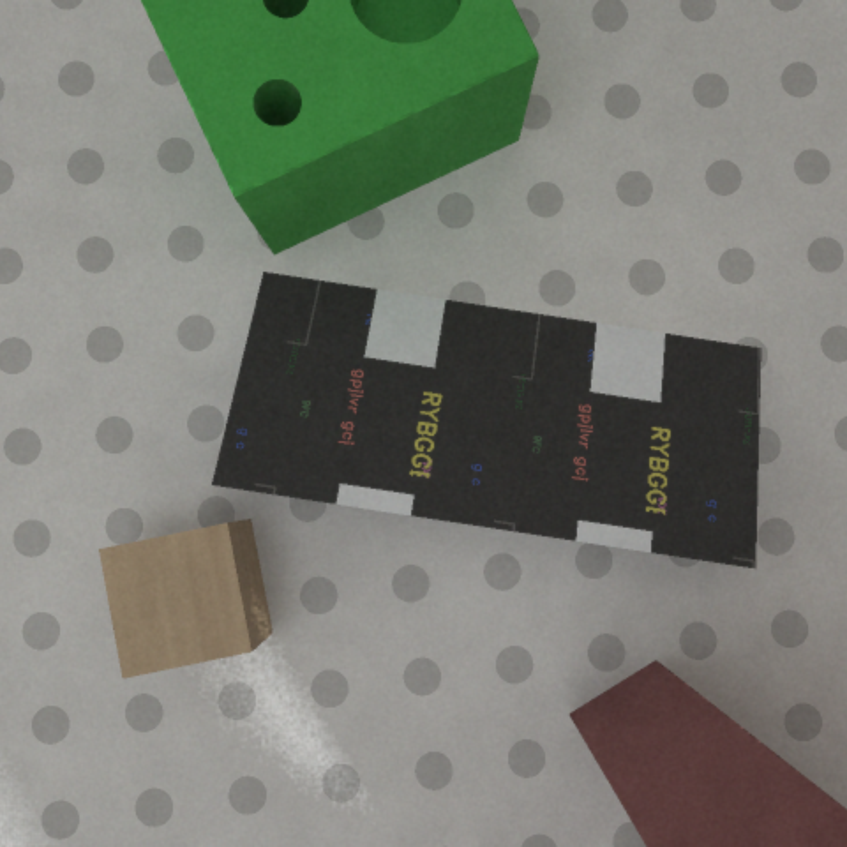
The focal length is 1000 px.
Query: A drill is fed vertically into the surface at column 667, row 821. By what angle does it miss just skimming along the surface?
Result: 0 degrees
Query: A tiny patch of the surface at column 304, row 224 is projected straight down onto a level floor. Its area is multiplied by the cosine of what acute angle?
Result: 90 degrees
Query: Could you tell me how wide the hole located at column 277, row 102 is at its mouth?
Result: 1 centimeter
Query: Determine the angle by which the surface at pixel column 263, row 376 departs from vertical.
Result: 72 degrees
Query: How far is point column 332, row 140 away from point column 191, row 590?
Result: 11 centimeters
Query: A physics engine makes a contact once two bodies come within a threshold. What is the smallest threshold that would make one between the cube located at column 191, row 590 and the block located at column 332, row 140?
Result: 7 centimeters
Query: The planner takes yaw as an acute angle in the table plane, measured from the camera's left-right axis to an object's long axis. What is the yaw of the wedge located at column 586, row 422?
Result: 9 degrees
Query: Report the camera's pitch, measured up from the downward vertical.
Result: 4 degrees
